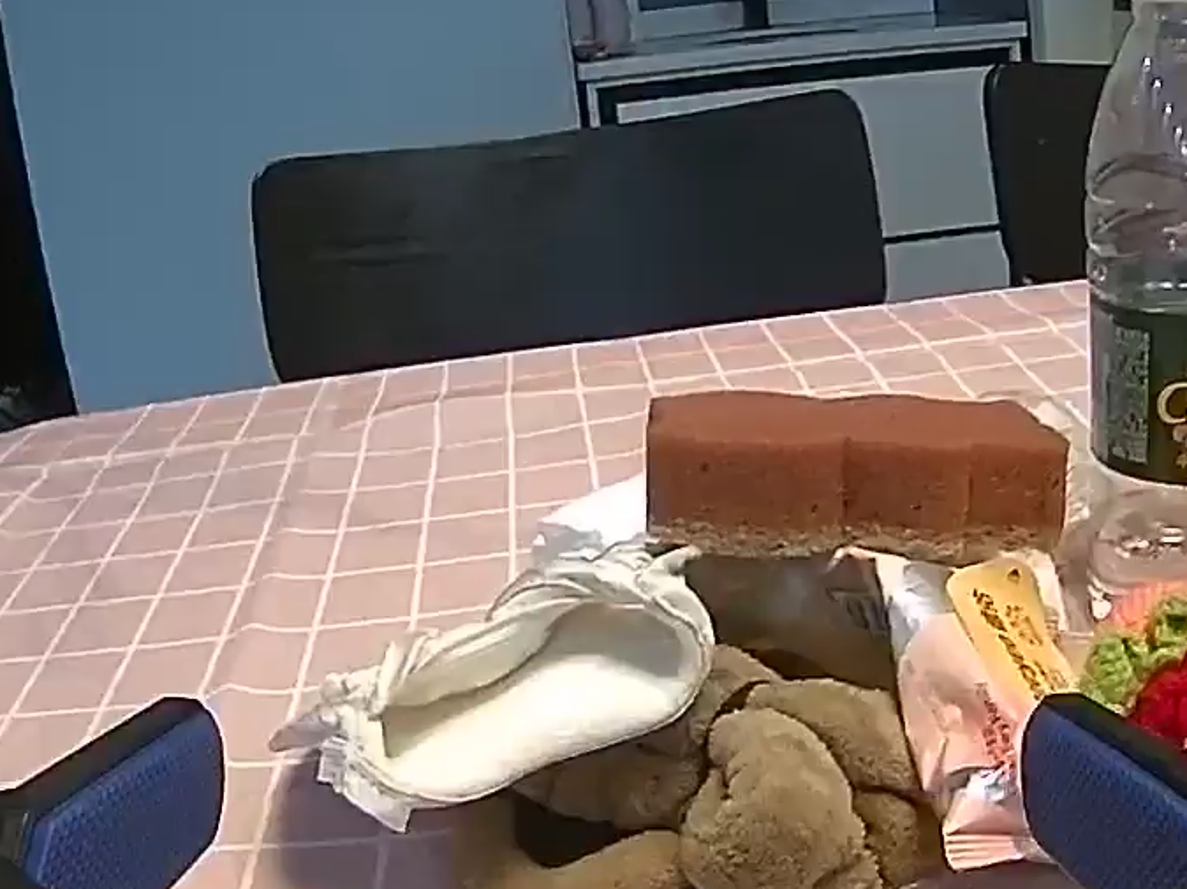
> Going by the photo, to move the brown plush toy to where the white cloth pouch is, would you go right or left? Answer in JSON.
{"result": "left"}
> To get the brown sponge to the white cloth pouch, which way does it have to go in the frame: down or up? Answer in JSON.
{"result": "down"}
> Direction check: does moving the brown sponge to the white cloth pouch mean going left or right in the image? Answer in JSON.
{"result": "left"}
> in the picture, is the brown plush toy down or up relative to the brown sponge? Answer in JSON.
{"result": "down"}
